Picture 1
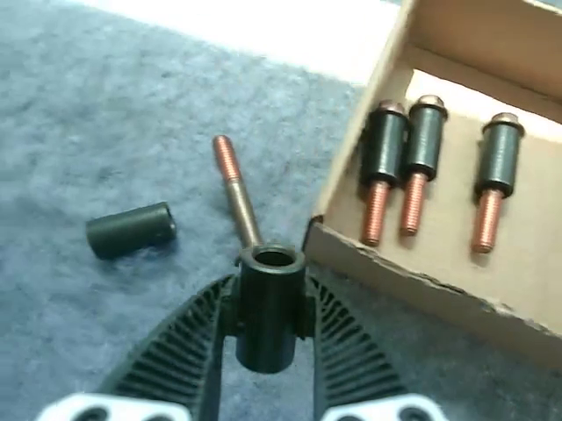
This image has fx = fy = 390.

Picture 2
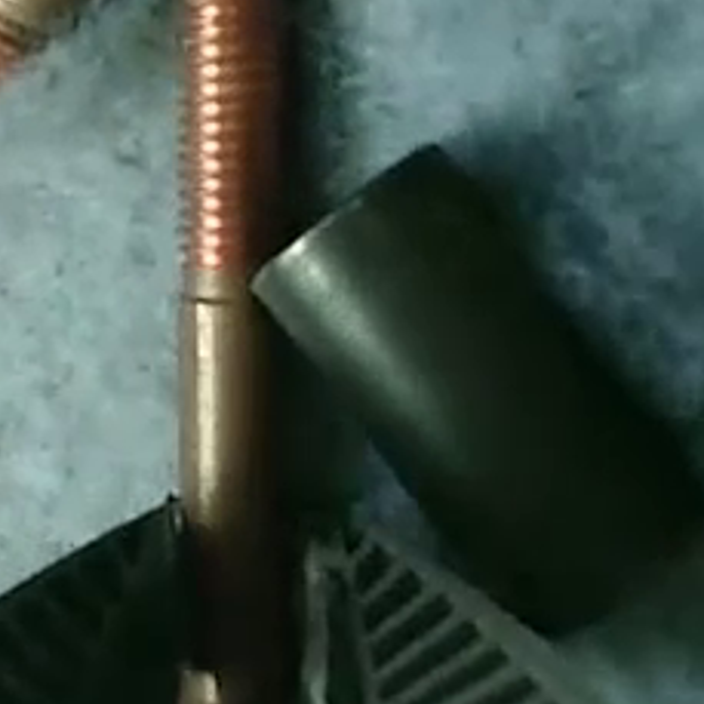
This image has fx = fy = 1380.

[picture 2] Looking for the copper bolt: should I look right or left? left
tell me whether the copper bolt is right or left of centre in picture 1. right
